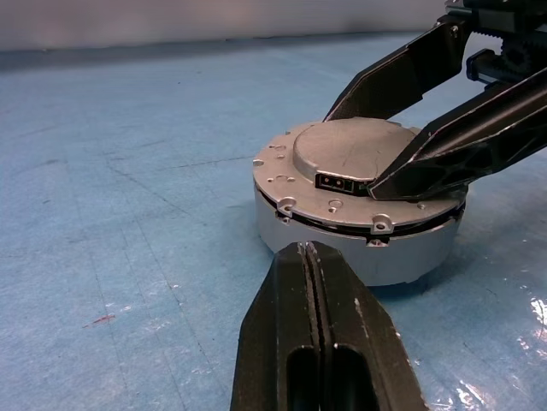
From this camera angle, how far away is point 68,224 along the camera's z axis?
16.6 cm

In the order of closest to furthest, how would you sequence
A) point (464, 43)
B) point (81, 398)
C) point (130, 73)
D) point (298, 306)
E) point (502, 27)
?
point (298, 306) < point (81, 398) < point (502, 27) < point (464, 43) < point (130, 73)

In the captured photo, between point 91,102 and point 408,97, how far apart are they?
10.19 inches

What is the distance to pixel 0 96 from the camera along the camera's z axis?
0.29 metres

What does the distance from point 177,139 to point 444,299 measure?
0.632 ft

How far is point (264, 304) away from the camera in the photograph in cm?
7.3

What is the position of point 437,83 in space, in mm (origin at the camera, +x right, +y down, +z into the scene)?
(80, -61, 165)

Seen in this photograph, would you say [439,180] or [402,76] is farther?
[402,76]

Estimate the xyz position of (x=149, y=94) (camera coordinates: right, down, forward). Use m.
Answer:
(-0.115, -0.104, 0.309)

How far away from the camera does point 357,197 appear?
12.7cm

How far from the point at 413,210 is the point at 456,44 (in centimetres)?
9.2

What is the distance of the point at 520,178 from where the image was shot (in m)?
0.22

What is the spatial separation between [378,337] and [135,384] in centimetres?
8.3

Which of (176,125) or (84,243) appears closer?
(84,243)

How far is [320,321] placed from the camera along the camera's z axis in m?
0.07

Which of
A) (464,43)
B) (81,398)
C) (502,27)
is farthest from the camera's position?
(464,43)

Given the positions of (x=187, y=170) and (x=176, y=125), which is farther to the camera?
(x=176, y=125)

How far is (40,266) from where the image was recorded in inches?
5.66

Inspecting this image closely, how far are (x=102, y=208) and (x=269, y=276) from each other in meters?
0.13

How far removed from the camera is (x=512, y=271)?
0.501ft

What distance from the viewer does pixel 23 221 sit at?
6.57 inches

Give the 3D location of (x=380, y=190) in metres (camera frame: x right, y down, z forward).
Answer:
(0.038, -0.006, 0.121)

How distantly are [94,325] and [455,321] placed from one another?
0.14 meters
